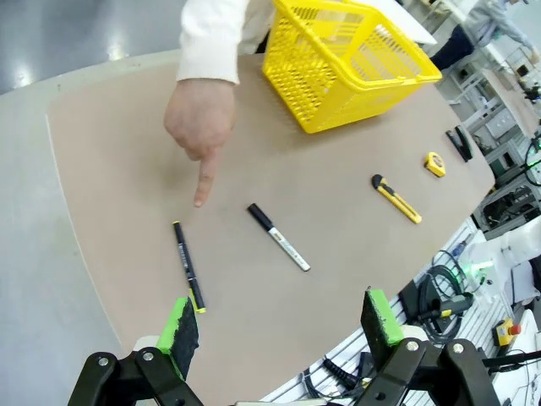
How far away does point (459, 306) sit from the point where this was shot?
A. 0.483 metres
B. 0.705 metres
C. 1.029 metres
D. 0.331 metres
B
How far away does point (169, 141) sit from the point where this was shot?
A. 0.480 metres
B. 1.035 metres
A
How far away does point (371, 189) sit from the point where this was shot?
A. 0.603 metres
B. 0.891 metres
A
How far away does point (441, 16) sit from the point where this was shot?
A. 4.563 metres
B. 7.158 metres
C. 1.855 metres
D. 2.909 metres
D
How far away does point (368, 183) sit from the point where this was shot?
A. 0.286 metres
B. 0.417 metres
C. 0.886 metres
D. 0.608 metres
D
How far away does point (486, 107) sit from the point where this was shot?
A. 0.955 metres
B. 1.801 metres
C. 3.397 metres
B
